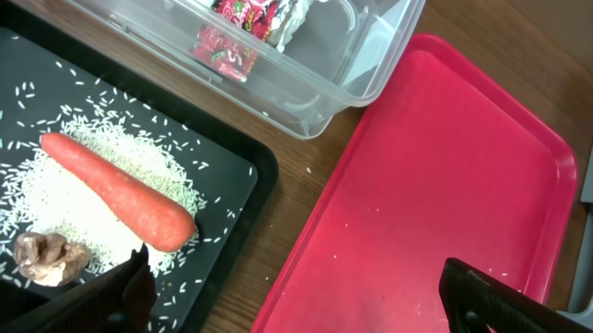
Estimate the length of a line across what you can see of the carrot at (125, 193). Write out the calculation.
Real span: about 13.0 cm
Opposite edges: (50, 133), (186, 242)
Span in pixels = sqrt((186 - 50)^2 + (242 - 133)^2) = 174 px
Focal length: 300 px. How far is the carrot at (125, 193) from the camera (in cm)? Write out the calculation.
Depth = focal length * real span / span in pixels = 300 * 13.0 / 174 = 22.4 cm
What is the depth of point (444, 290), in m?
0.093
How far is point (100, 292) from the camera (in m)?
0.072
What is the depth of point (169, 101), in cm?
24.4
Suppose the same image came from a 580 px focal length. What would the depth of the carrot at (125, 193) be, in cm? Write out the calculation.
Depth = focal length * real span / span in pixels = 580 * 13.0 / 174 = 43.3 cm
